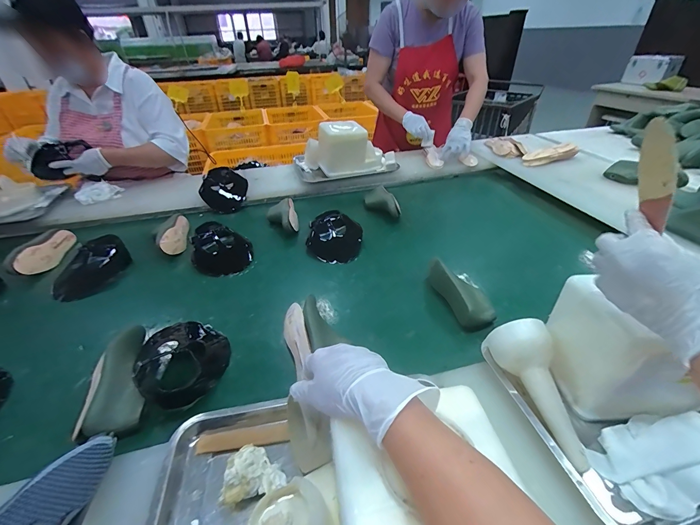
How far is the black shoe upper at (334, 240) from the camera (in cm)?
89.7
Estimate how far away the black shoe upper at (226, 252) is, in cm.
89.5
